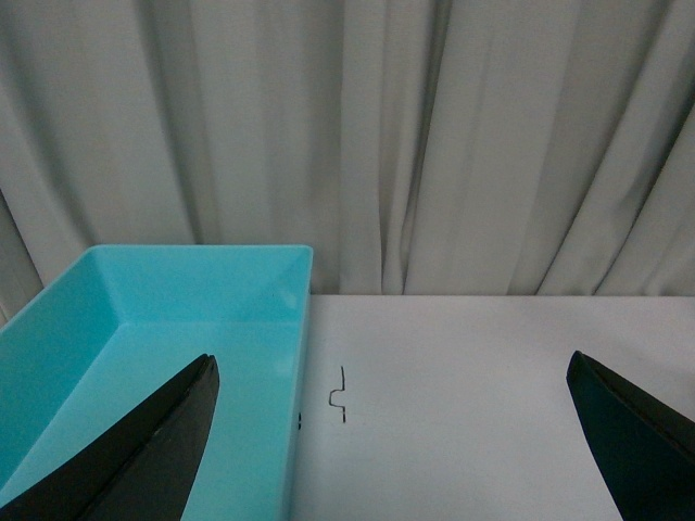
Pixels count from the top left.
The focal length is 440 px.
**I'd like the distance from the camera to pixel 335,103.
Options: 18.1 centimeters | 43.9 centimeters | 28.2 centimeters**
43.9 centimeters

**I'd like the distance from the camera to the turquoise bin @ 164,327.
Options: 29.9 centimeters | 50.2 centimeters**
50.2 centimeters

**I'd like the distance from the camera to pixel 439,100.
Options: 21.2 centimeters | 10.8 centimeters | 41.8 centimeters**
41.8 centimeters

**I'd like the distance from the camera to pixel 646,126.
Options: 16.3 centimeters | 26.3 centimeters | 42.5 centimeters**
42.5 centimeters

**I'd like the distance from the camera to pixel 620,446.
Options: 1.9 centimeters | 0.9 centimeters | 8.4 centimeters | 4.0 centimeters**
8.4 centimeters

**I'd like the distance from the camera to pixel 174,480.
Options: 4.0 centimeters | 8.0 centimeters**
8.0 centimeters

